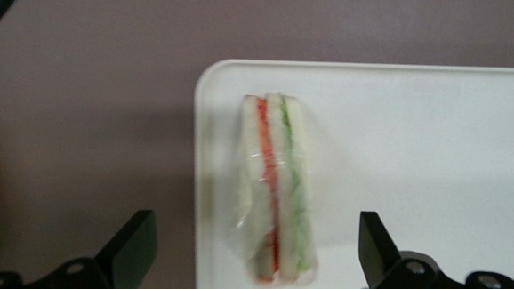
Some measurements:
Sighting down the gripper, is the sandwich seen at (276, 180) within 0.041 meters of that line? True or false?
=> True
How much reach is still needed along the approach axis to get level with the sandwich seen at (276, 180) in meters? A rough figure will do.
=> Estimated 0.09 meters.
